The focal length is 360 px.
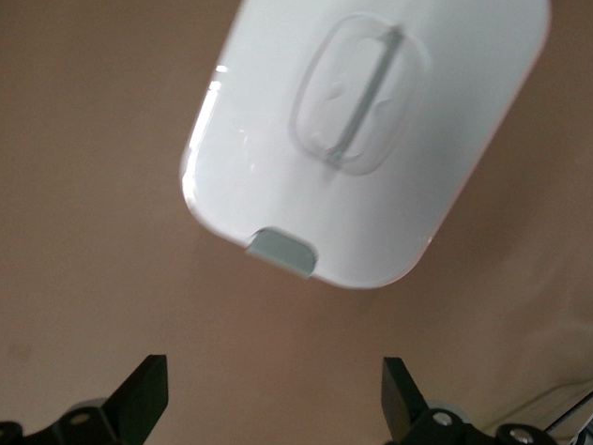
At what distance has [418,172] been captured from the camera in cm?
34.1

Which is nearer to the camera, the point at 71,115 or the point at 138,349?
the point at 71,115

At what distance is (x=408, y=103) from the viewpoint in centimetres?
32.6

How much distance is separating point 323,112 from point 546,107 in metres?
0.330

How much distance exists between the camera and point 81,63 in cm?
41.2

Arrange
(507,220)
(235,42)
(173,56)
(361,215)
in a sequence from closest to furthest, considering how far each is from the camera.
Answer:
(235,42) < (361,215) < (173,56) < (507,220)

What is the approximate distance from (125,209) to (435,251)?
0.414m

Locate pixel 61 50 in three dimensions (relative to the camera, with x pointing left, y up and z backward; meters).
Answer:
(0.262, 0.192, -0.407)

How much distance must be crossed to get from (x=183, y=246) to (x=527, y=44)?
428 mm

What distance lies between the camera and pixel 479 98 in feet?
1.081

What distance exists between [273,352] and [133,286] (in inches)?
8.40

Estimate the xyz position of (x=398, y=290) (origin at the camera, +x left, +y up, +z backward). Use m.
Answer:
(-0.144, -0.096, -0.511)

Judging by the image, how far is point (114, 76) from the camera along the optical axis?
0.416 m

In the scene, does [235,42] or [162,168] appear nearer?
[235,42]

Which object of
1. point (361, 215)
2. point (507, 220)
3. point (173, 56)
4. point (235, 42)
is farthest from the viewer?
point (507, 220)

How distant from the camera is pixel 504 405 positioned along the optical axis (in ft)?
1.893

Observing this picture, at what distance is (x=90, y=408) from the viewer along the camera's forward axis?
0.357 ft

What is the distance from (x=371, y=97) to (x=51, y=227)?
41.6 centimetres

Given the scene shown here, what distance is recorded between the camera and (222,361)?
51.9cm

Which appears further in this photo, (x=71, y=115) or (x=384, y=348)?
(x=384, y=348)

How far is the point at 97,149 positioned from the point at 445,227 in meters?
0.456

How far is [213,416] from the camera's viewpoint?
544 mm

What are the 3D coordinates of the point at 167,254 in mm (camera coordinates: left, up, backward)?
(169, -43, -476)
